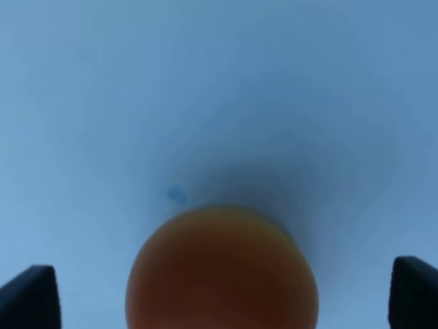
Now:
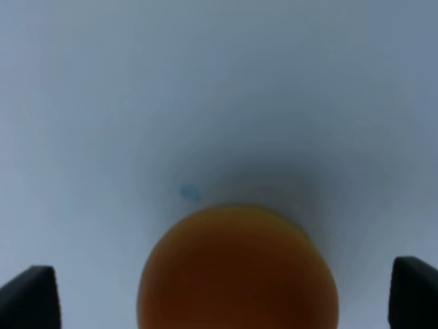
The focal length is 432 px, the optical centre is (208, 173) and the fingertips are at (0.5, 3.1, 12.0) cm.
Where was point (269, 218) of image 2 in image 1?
[252, 220]
